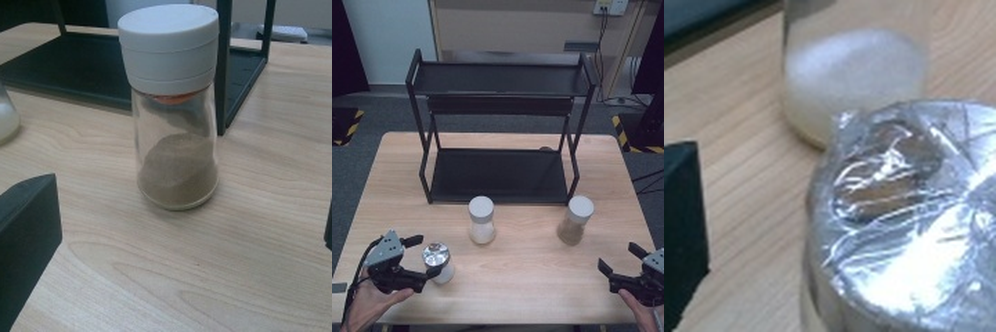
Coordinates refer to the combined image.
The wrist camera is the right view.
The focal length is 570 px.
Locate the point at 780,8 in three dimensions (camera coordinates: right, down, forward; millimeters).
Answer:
(-29, -92, 333)

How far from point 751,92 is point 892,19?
101mm

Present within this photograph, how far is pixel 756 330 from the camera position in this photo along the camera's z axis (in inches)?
7.69

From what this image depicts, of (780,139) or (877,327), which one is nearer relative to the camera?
(877,327)

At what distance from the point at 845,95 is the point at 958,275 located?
142mm

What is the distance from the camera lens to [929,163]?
4.04 inches

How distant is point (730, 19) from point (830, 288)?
0.249 metres

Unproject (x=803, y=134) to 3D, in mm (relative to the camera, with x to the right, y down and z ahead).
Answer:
(-11, -14, 245)

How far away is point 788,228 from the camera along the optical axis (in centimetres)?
22.4

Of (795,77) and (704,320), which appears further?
(795,77)

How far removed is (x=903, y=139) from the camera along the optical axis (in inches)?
4.20

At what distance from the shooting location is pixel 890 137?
0.351 feet

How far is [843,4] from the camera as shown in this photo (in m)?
0.198

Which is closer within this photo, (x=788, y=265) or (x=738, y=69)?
(x=788, y=265)

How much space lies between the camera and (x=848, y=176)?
3.99 inches

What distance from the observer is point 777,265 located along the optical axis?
21.3 cm

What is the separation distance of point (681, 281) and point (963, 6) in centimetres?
29.7

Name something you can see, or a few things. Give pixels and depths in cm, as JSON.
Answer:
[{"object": "cap", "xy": [963, 239], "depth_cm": 9.2}]
